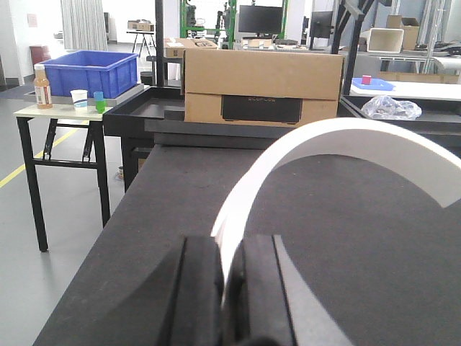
Which lies at a shorter distance from the camera: the white curved PVC pipe or the box at (260, 88)?
=> the white curved PVC pipe
So how far is the white curved PVC pipe at (392, 147) from the bottle at (40, 82)? Roughly is fine.
=> 6 ft
